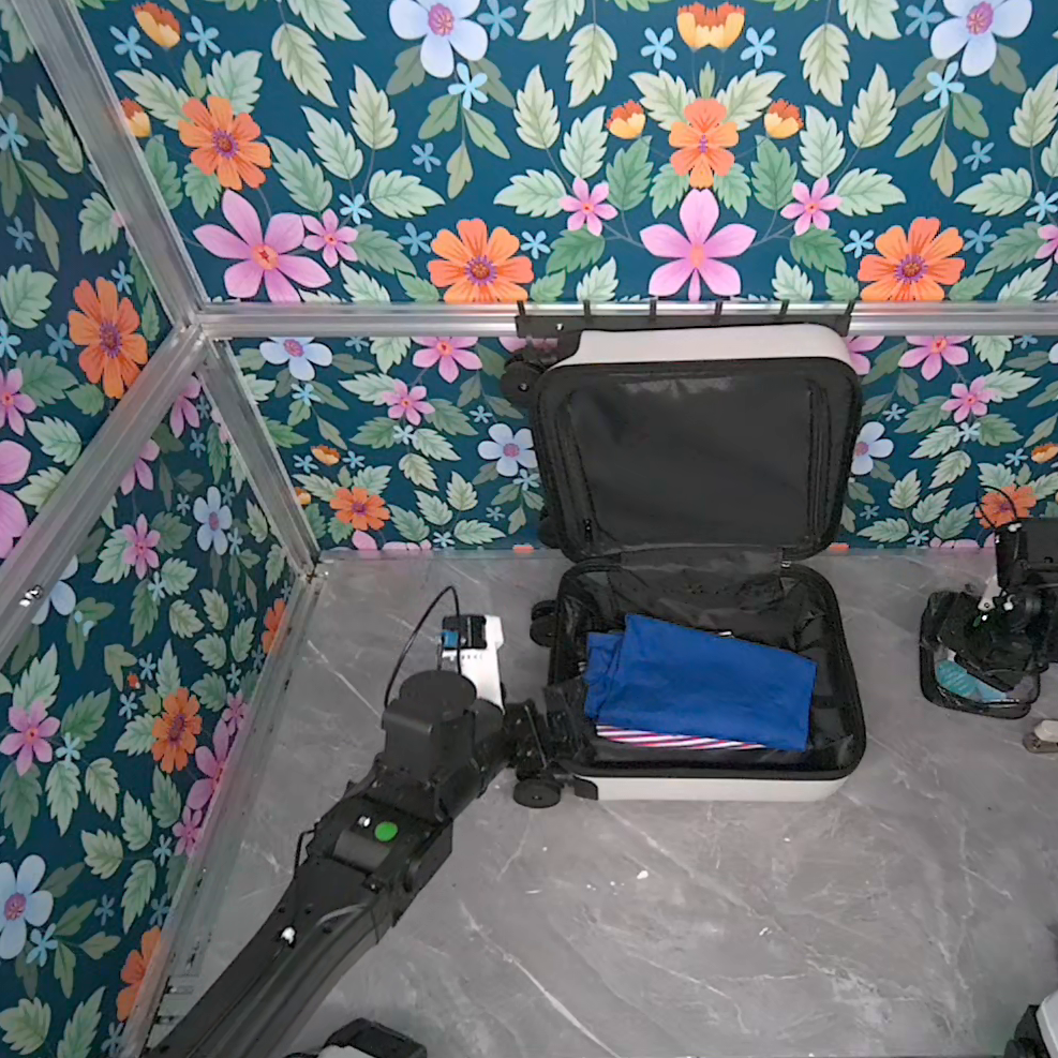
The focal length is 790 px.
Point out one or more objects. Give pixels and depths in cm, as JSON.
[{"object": "small grey white box", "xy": [1047, 736], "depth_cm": 98.3}]
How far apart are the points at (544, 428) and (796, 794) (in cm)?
52.5
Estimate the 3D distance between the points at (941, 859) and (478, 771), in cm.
57.6
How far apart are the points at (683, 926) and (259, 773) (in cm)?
56.5
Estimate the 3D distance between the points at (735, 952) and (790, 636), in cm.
41.4
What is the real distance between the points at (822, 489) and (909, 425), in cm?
19.9
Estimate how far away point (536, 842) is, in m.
0.930
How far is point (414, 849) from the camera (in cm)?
54.8
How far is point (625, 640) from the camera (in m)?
1.008
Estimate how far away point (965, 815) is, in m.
0.950
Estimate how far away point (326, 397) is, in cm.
104.1
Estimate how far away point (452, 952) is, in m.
0.851
